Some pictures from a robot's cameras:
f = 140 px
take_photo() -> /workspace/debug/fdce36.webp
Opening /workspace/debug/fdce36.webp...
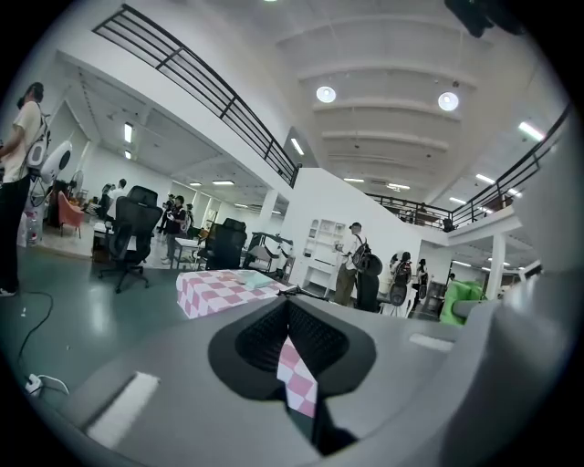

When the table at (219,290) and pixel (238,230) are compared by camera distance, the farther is pixel (238,230).
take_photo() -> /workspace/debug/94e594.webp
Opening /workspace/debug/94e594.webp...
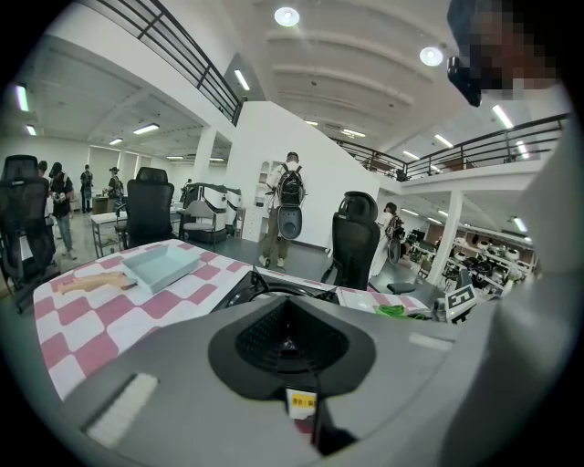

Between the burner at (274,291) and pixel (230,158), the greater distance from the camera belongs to pixel (230,158).
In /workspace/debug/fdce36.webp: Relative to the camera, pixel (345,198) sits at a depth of 3.7 meters.
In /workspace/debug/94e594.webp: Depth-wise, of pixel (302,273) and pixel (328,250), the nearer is pixel (302,273).
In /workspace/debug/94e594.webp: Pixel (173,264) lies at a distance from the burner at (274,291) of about 0.4 meters.
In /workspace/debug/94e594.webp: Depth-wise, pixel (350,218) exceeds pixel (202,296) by 0.5 meters.
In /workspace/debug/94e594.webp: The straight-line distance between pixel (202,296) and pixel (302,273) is 1.9 meters.
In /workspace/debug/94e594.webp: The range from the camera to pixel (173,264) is 0.4 meters.
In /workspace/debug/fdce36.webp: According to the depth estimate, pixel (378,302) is 1.3 meters from the camera.
